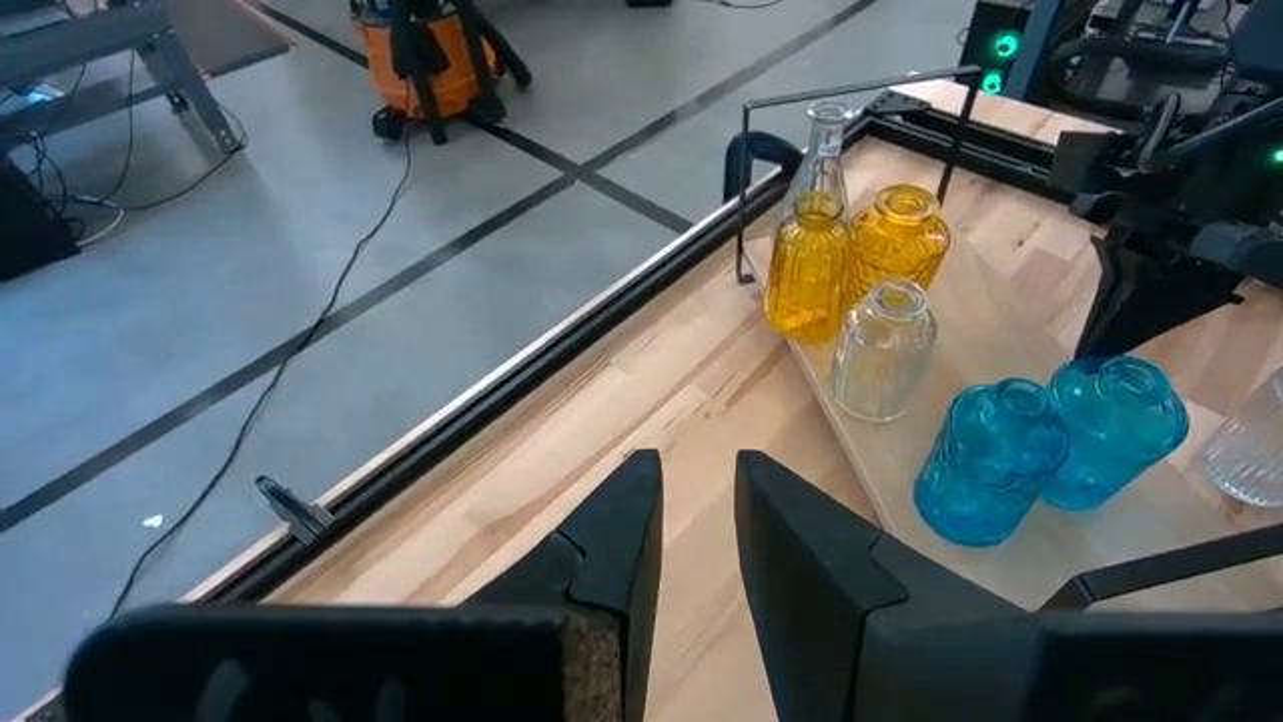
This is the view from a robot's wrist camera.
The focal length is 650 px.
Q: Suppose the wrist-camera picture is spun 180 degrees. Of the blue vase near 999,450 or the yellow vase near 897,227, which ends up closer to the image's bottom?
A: the yellow vase
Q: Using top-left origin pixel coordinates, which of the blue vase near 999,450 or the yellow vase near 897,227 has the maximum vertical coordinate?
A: the blue vase
